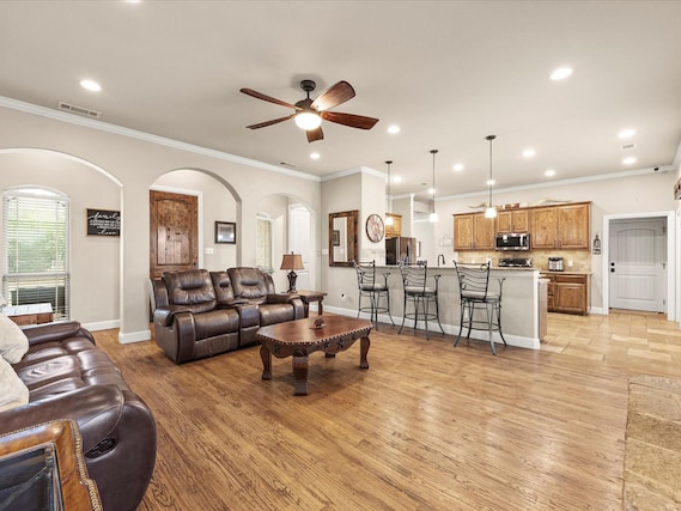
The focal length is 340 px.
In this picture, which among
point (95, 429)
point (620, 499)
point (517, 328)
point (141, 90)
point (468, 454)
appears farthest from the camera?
point (517, 328)

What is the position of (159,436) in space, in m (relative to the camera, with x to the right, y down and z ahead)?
(-1.23, 1.23, 2.27)

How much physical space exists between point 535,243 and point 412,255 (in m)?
2.72

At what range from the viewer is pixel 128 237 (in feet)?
15.0

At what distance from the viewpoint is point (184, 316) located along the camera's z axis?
12.5ft

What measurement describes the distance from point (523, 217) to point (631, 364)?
4434 millimetres

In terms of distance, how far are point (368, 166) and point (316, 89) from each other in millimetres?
3094

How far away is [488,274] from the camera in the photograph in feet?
15.3

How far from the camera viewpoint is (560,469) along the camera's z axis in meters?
1.96

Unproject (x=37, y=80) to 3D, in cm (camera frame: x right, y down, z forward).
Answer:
(-294, -169, 322)

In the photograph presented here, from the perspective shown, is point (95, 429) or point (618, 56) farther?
point (618, 56)

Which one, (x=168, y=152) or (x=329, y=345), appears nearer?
(x=329, y=345)

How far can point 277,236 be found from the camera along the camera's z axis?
8445mm

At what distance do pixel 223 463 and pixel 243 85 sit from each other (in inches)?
128

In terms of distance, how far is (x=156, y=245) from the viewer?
605cm

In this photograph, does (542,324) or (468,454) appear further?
(542,324)

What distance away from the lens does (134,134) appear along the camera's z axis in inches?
179

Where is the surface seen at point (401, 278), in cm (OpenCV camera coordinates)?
(103, 39, 573)

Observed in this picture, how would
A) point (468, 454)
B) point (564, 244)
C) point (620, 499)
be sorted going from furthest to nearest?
point (564, 244)
point (468, 454)
point (620, 499)

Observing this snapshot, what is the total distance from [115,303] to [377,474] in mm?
5445

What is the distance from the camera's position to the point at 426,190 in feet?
28.3

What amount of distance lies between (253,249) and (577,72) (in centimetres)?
493

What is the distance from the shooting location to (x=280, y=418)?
2.53 meters
